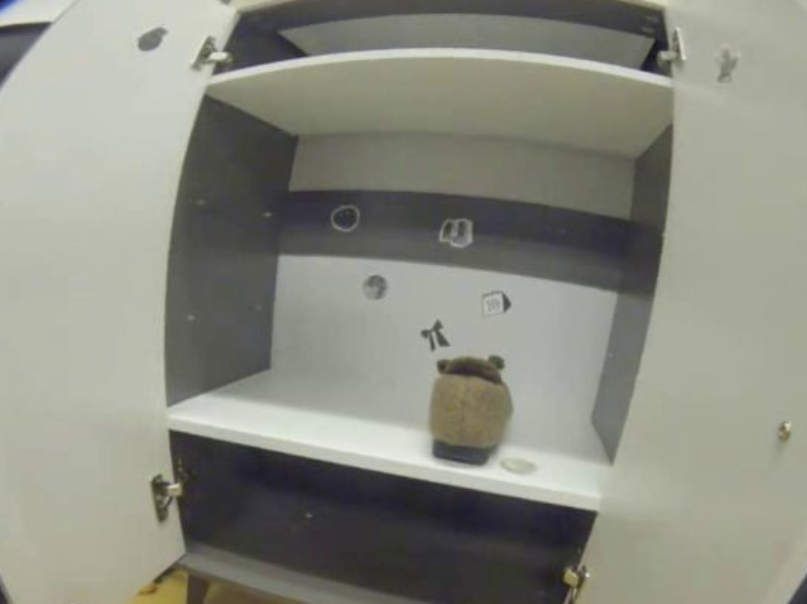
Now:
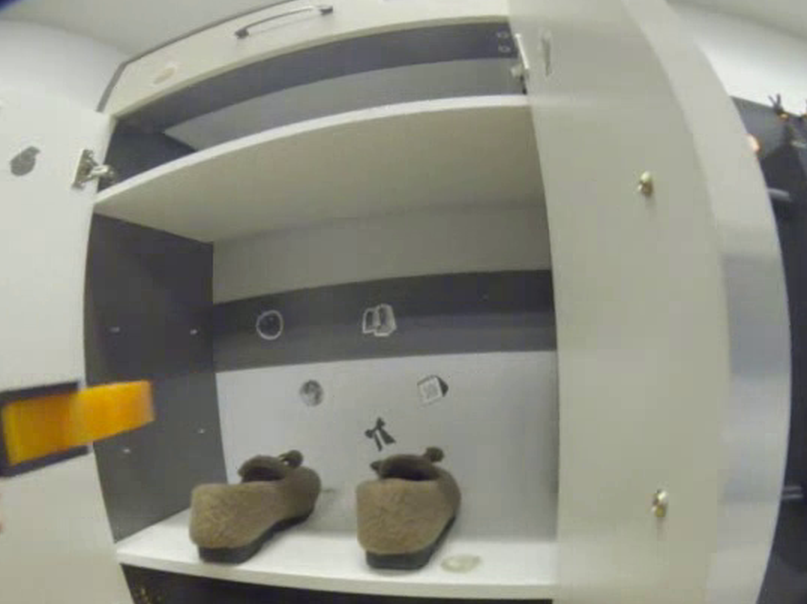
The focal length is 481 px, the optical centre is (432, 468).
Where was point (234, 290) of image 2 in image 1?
[313, 181]
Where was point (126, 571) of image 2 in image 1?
[173, 438]
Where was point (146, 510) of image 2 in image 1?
[196, 377]
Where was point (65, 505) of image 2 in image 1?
[125, 367]
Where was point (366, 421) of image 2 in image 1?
[425, 322]
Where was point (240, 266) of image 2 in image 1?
[324, 160]
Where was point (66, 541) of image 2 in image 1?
[119, 403]
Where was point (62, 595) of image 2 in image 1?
[101, 462]
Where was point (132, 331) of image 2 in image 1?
[214, 206]
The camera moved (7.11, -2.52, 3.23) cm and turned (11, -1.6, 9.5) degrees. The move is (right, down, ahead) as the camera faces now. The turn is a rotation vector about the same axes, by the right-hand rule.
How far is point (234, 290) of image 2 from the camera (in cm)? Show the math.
In image 1: (313, 181)
Lens distortion: too large to triangulate
Depth by eye ≈ 64.2 cm
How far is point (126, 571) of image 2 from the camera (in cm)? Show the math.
In image 1: (173, 438)
Lens distortion: too large to triangulate
Depth by eye ≈ 46.1 cm
